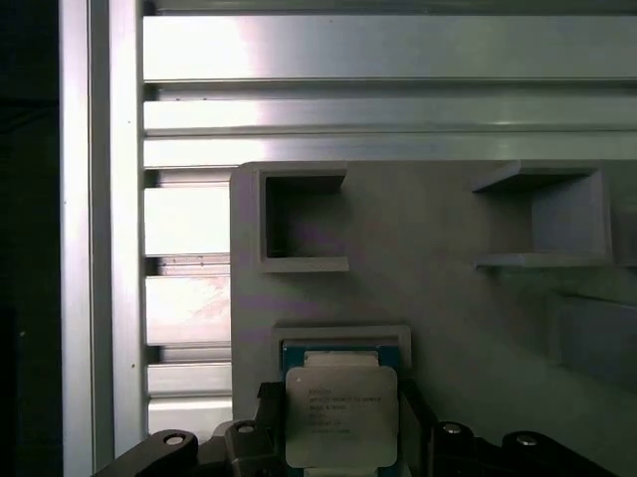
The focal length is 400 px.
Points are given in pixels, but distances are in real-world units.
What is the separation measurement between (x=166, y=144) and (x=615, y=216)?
0.208 m

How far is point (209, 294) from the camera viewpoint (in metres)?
0.179

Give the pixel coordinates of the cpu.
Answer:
[341,416]

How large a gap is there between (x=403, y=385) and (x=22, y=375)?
3.859ft

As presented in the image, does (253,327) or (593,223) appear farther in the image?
(253,327)

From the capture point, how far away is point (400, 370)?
0.510 ft

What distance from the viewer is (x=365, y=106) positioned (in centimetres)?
18.4

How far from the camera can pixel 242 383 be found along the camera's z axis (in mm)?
170

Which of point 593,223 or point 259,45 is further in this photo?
point 259,45

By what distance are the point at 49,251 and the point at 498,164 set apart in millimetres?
1128

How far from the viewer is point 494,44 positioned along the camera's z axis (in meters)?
0.185

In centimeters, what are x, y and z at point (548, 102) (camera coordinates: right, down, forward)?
(11.1, -6.7, 18.7)

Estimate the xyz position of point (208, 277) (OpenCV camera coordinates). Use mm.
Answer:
(-49, 16, 179)

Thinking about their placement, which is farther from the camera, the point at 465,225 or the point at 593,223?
the point at 465,225

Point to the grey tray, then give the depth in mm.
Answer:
[448, 278], 175 mm

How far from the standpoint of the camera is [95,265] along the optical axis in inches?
6.95

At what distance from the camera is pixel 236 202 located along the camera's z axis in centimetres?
17.5

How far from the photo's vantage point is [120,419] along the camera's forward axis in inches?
6.92

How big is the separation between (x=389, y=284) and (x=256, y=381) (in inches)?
2.81
